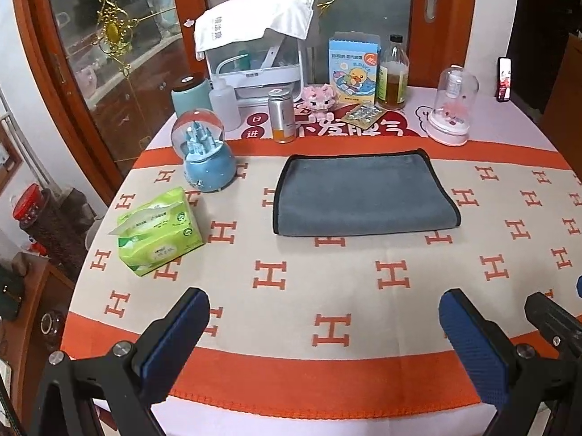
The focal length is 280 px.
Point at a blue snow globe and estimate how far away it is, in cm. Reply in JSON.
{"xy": [203, 152], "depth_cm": 44.5}
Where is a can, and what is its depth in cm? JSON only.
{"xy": [282, 115], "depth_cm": 52.9}
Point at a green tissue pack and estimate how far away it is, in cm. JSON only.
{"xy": [160, 230], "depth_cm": 36.0}
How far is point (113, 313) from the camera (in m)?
0.33
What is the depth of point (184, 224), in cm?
37.0
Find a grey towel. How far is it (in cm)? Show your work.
Pixel: (363, 194)
Edges: (273, 198), (445, 190)
Size in pixels = √((445 − 273)² + (198 − 190)²) = 172 px
True size ≈ 29.6 cm
Distance from the camera = focal length × true size / size in pixels = 280 × 29.6 / 172 = 48.2 cm
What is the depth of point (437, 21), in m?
0.62
